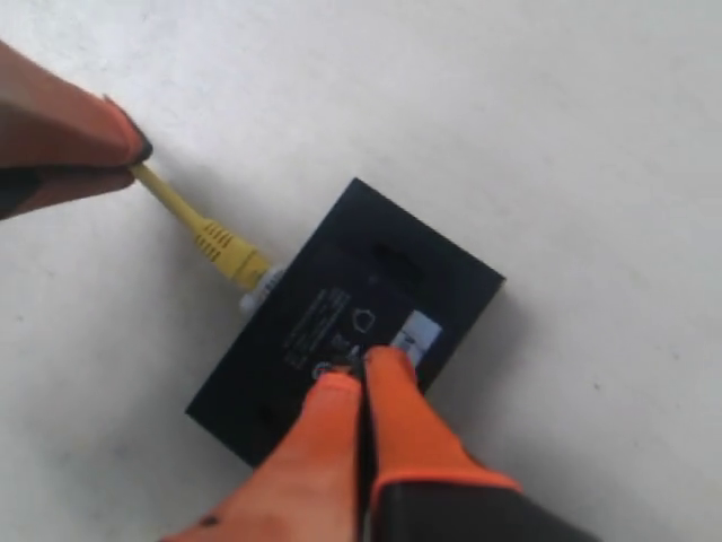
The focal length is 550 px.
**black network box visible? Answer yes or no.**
yes

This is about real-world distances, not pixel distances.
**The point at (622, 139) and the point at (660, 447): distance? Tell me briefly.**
I'd say 90 mm.

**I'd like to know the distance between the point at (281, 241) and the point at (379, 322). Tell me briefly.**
Around 52 mm.

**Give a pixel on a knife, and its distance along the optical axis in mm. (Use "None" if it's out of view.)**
None

